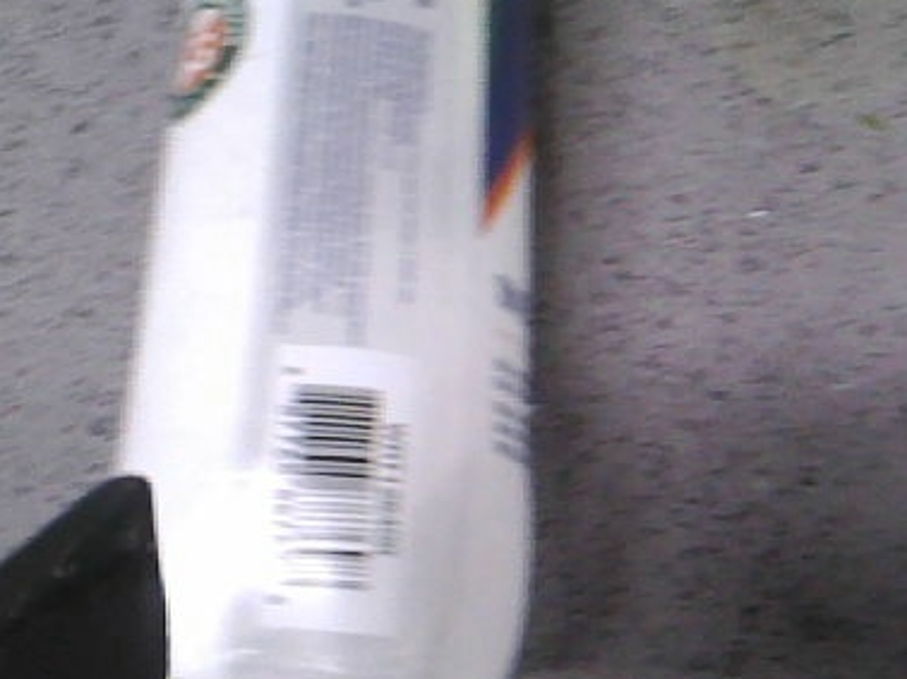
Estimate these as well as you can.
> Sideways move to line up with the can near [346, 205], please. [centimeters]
left: 3.1 cm
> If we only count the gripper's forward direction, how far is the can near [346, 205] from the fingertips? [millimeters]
85 mm
